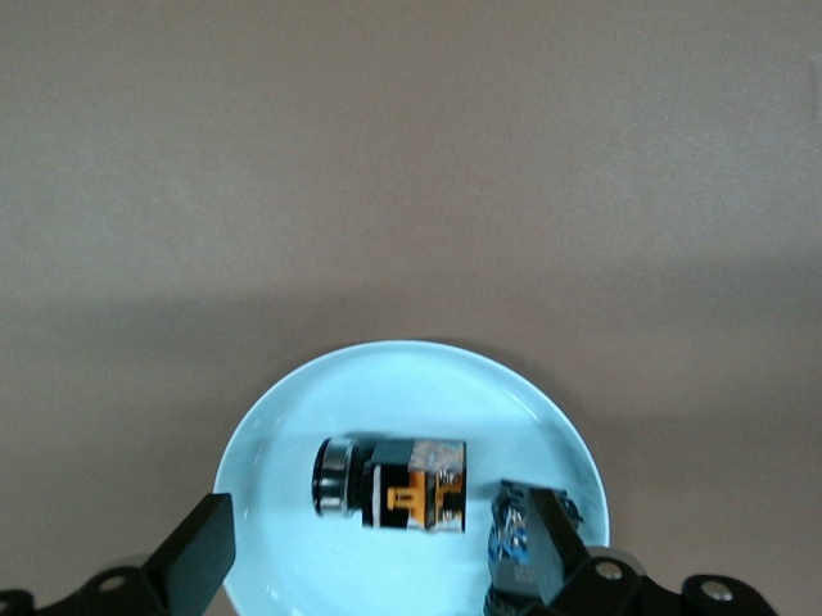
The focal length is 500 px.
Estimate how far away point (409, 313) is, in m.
0.236
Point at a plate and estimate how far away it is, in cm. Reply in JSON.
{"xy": [303, 564], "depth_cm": 25.3}
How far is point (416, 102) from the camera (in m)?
0.223
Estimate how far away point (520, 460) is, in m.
0.238
